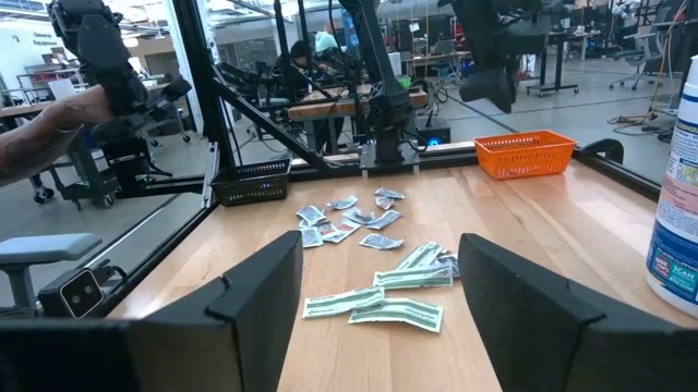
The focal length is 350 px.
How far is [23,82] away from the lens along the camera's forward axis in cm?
316.3

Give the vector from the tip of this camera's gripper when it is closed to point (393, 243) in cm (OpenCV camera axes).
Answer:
(5.0, 4.5, 36.7)

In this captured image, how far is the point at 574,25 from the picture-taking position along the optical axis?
13.791 feet

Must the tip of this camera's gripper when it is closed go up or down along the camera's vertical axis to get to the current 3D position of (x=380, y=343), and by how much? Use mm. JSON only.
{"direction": "down", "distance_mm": 113}

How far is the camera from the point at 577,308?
62 millimetres

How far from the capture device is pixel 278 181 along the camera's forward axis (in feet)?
2.24

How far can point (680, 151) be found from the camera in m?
0.29

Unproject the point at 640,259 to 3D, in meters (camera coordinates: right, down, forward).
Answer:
(0.319, 0.069, 0.382)

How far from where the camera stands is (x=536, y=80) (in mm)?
4361

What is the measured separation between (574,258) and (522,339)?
15.52 inches

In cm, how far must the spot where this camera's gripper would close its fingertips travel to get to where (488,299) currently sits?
3.3

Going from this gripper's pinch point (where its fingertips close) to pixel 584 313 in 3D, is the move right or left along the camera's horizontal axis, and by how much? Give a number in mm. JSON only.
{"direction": "right", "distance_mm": 30}

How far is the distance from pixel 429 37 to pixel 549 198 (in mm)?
4183

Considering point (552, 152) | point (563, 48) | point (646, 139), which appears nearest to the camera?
point (552, 152)

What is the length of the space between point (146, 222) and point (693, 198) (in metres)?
2.63

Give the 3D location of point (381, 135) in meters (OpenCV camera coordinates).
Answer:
(0.068, -0.126, 0.734)

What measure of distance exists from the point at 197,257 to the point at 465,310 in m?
0.37

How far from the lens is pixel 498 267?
3.26 inches

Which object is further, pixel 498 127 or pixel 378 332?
pixel 498 127

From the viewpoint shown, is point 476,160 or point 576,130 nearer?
point 476,160

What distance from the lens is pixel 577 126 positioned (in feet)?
9.59

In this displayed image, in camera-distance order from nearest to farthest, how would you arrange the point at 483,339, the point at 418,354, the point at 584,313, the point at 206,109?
the point at 584,313
the point at 483,339
the point at 418,354
the point at 206,109

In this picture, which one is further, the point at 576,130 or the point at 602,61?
the point at 602,61

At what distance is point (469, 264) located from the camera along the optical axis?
0.10 meters

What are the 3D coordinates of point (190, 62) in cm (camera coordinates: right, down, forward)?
(-31.2, -26.5, 69.7)

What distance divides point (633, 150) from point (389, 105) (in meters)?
2.65

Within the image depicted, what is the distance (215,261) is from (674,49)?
387.4 centimetres
